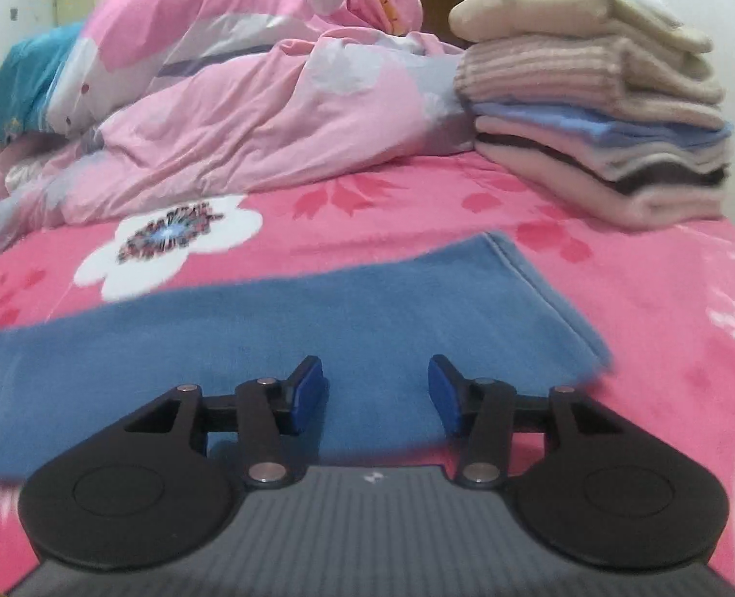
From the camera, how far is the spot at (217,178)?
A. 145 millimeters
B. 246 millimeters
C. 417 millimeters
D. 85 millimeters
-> C
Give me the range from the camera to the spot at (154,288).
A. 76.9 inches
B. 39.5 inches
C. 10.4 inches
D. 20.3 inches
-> C
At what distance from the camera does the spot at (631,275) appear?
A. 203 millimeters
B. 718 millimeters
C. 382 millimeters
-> A
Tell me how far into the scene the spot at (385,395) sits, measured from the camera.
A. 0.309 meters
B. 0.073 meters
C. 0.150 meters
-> C
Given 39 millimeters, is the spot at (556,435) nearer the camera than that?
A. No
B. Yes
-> A
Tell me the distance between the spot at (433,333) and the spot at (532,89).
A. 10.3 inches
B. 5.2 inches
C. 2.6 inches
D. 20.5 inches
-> A
